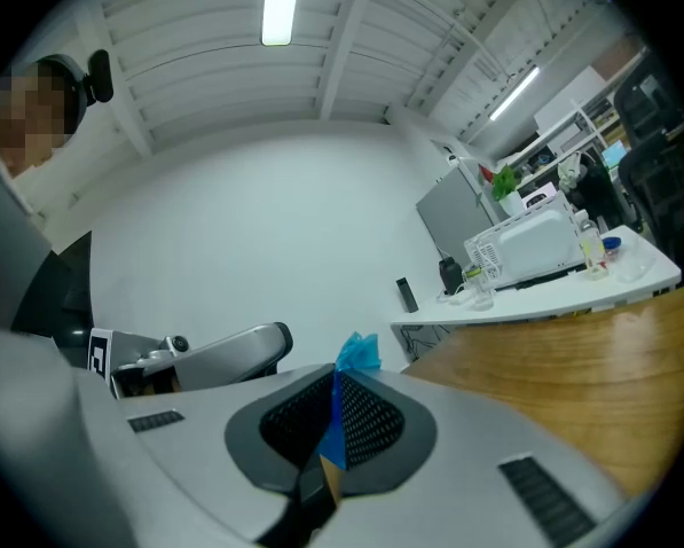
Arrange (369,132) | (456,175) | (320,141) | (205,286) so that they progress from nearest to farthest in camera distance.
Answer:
1. (205,286)
2. (456,175)
3. (320,141)
4. (369,132)

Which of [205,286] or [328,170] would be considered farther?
[328,170]

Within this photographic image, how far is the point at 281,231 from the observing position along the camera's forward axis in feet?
3.256

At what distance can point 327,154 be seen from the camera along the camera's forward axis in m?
1.257

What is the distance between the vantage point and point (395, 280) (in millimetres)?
1122

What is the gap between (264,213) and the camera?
98.9 centimetres

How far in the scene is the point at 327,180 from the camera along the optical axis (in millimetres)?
1182

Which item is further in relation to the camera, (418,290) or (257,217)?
(418,290)

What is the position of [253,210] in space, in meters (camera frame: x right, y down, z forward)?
(-0.555, -0.403, 0.976)

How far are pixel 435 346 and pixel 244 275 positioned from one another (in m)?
0.958

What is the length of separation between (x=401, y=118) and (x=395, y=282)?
191.4 cm

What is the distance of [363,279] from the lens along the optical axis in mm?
1060

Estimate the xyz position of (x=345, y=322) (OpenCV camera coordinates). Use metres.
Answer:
(0.020, 0.279, 0.962)

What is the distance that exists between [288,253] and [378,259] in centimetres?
57.8

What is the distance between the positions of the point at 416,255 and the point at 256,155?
1.443m

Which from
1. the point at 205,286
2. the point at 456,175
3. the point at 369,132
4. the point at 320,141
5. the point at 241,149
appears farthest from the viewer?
the point at 369,132

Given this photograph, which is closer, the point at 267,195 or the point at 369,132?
the point at 267,195

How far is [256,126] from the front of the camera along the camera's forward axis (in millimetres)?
1158

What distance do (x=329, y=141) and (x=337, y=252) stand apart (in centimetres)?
108.1

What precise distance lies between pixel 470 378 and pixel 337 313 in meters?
0.737

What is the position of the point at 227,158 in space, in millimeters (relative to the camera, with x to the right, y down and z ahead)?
(-865, -880, 1013)

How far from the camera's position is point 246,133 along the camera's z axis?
111.7 cm

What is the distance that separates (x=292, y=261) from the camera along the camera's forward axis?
96.6cm
